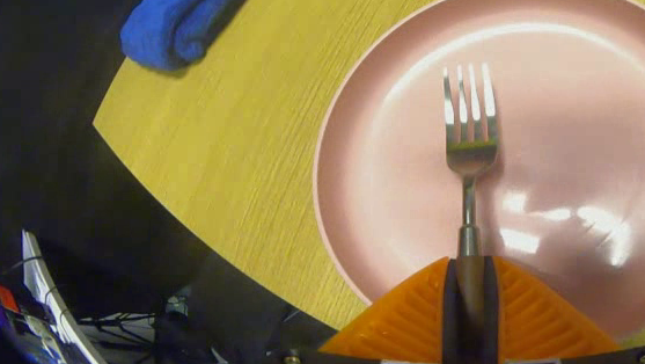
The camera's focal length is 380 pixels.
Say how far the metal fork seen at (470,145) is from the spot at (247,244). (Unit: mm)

167 mm.

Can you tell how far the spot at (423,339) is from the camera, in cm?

9.5 cm.

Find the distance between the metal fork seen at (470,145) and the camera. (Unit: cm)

16.6 cm.

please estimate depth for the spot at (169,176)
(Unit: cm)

33.7 cm.

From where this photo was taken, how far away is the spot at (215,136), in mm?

308 mm.

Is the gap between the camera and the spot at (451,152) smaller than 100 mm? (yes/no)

No.

